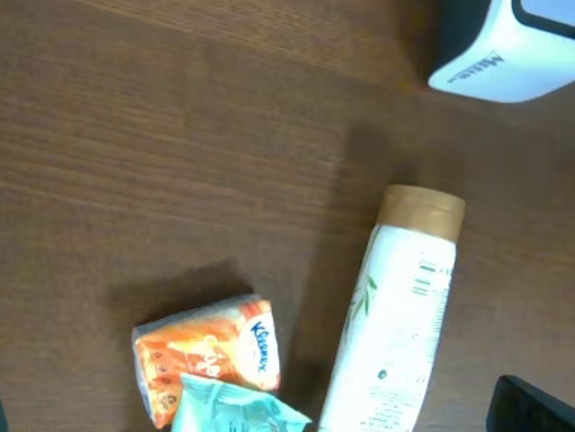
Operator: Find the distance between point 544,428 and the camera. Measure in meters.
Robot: 0.081 m
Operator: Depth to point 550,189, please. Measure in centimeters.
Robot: 38.8 cm
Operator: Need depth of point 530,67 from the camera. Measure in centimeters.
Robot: 30.6 cm
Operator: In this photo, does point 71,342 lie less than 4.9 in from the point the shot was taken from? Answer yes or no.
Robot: no
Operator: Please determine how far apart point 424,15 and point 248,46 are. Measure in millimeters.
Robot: 130 mm
